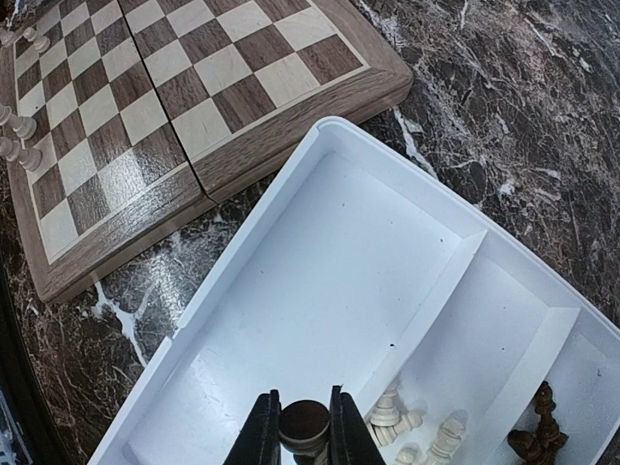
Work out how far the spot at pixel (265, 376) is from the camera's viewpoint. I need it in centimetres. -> 18.8 cm
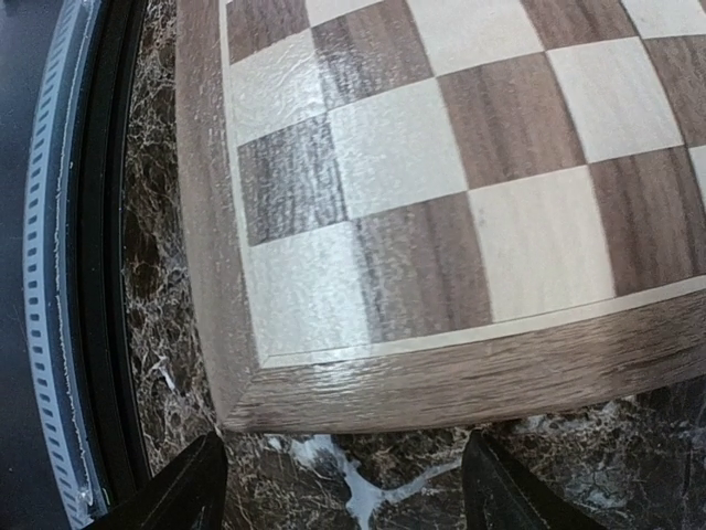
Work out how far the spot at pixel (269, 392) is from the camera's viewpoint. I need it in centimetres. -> 9.8 cm
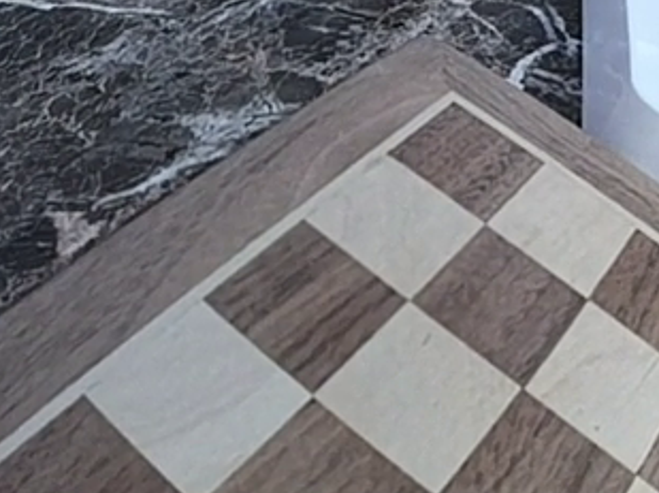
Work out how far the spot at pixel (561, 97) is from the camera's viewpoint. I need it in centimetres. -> 24.5 cm
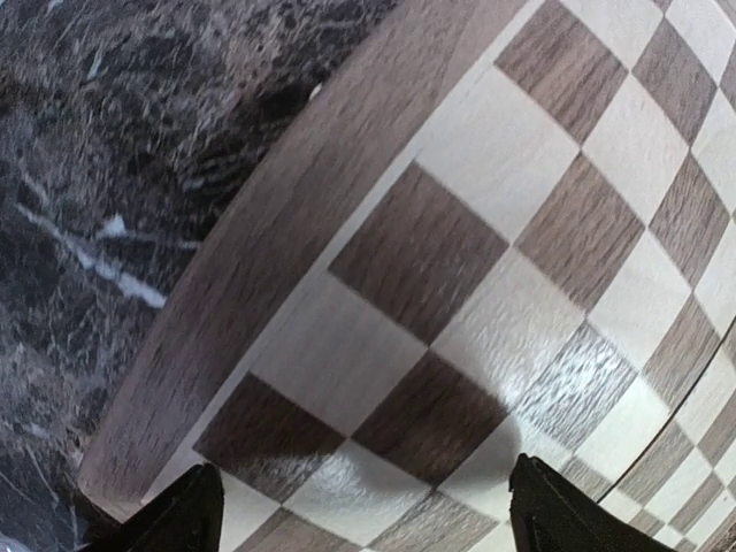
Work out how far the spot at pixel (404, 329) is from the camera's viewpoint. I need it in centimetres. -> 10.2 cm
